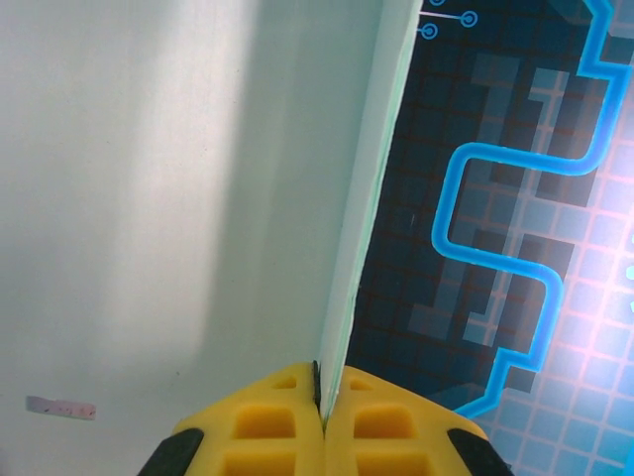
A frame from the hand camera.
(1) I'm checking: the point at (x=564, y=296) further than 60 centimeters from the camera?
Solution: no
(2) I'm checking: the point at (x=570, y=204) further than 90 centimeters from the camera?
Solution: no
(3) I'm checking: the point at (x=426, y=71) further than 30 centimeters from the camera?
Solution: yes
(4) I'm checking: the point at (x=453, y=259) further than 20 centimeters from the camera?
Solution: yes
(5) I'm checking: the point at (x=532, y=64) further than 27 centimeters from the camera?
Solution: yes
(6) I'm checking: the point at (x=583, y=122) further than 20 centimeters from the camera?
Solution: yes
